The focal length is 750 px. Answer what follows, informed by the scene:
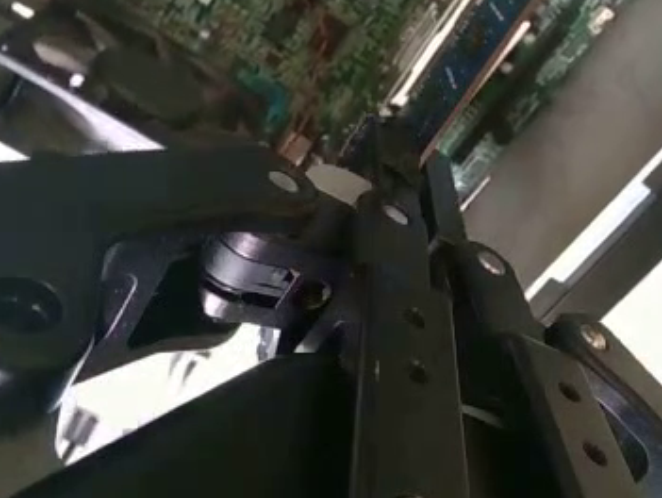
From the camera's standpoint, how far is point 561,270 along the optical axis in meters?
0.26

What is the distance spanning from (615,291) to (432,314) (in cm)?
18.2

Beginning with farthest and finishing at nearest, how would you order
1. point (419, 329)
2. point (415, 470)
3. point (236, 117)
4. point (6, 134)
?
1. point (236, 117)
2. point (6, 134)
3. point (419, 329)
4. point (415, 470)

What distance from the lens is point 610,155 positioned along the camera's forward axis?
12.11 inches

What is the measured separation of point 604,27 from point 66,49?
25.1cm

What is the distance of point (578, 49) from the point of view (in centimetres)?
36.6

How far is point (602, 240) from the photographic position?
249 millimetres

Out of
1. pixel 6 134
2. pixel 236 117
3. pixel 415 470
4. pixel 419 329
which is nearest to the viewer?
pixel 415 470

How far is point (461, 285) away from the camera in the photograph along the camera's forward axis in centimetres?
11.7

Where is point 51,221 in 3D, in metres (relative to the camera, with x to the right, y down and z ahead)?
(-0.030, -0.003, 0.082)

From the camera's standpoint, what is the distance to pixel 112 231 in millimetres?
85

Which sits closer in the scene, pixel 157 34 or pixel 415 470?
pixel 415 470

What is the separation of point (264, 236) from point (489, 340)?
0.115 feet

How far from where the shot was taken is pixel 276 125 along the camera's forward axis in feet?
1.25

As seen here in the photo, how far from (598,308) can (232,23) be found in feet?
0.72

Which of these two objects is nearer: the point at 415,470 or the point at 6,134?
the point at 415,470

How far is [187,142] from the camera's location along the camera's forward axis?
0.861ft

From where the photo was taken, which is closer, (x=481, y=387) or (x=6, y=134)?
(x=481, y=387)

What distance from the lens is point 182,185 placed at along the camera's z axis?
98 mm

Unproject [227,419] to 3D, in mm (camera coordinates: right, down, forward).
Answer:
(-10, 17, 75)

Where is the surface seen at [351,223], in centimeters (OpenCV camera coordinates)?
(0.3, -0.4, 11.8)

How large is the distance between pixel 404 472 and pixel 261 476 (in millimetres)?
13

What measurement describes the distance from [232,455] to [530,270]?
10.43 inches
